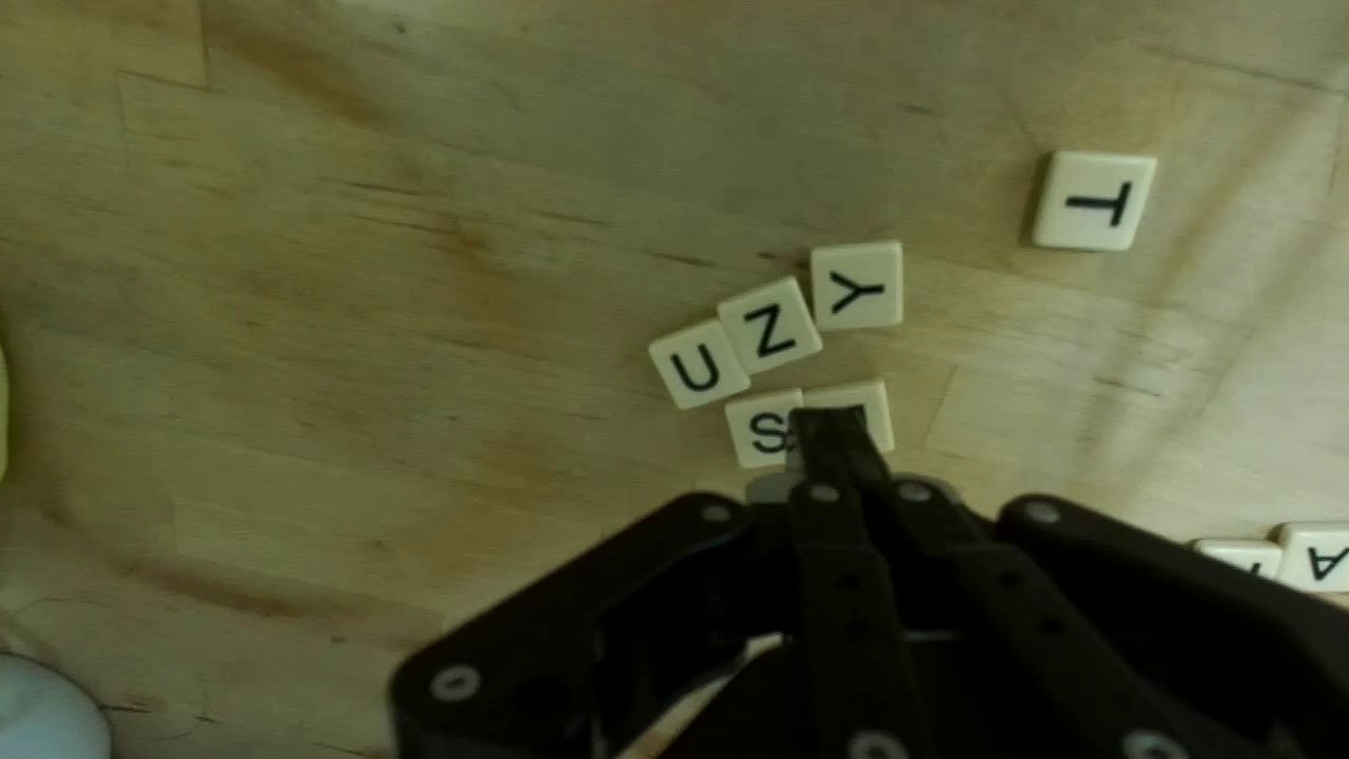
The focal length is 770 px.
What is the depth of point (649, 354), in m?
0.184
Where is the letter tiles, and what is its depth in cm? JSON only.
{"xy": [769, 326], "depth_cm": 17.3}
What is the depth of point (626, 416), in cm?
19.4
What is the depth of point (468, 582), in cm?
22.7
